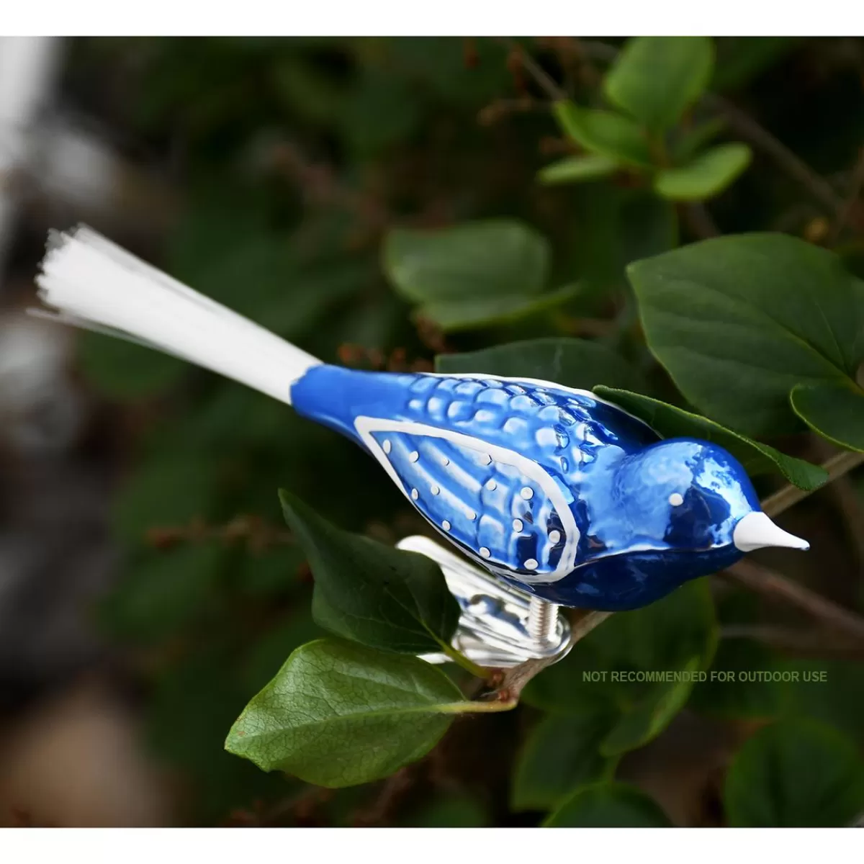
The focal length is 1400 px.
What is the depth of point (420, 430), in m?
0.232
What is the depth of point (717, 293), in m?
0.245
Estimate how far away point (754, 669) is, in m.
0.283
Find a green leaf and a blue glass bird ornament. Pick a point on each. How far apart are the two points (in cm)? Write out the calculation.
Green leaf: at (345, 713), depth ≈ 22.4 cm
Blue glass bird ornament: at (462, 446), depth ≈ 22.5 cm
Difference across the image ≈ 4.7 cm
Depth difference = 22.5 − 22.4 = 0.1 cm
Straight-line distance = √(difference across the image² + depth difference²) = √(4.7² + 0.1²) = 4.7 cm
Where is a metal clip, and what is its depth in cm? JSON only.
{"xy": [494, 614], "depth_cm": 25.6}
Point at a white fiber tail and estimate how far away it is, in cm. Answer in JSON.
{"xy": [160, 314], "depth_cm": 27.8}
